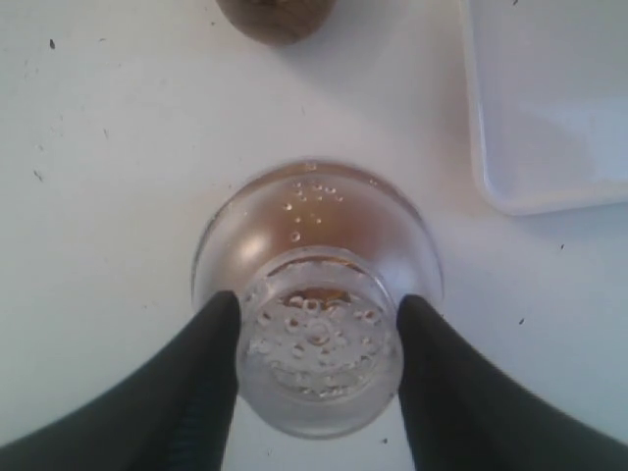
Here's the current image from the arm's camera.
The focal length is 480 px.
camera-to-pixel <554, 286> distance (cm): 32.0
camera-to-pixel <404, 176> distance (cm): 31.7
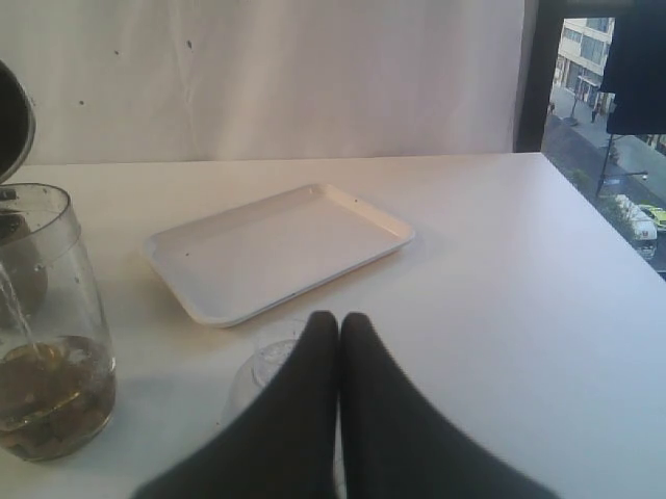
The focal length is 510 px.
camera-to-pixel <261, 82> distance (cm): 68.6
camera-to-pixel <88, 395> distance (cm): 30.7
